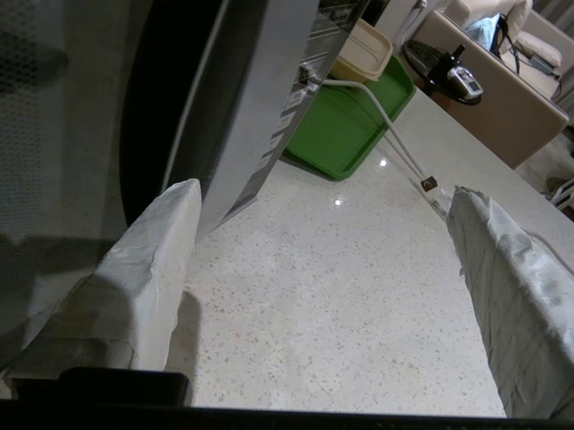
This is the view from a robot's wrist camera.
the cream container at (363, 51) distance from lens (cm):
54
depth at the point at (423, 377) (cm):
35
closest between the point at (226, 235) and the green tray at (342, 125):
point at (226, 235)
